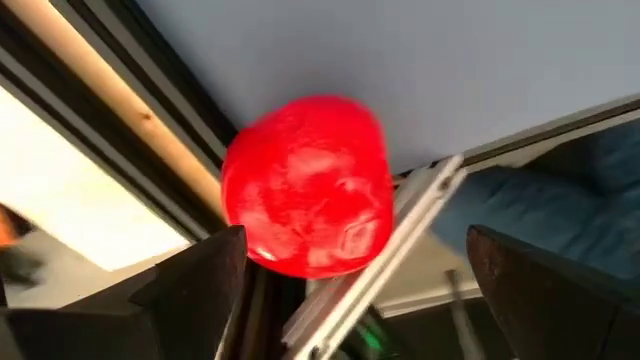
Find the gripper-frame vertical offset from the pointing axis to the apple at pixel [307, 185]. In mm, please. up by 13 millimeters
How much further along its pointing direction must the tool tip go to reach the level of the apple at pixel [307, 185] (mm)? 17 millimeters
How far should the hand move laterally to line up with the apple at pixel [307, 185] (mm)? left by 16 millimeters
